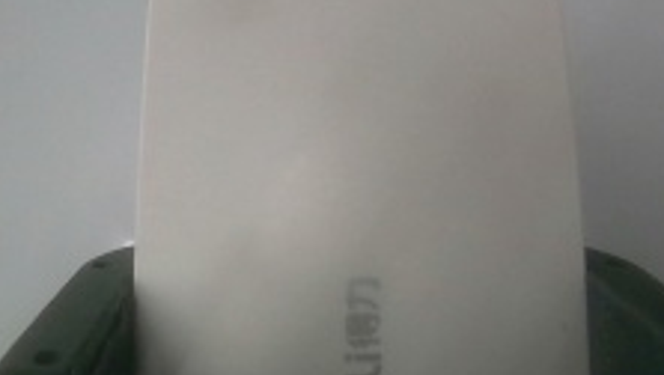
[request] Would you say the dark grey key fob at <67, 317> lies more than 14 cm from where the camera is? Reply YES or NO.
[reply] I can't see the dark grey key fob here.
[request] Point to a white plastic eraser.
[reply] <358, 263>
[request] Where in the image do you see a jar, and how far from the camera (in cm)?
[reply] I don't see the jar anywhere in the frame.
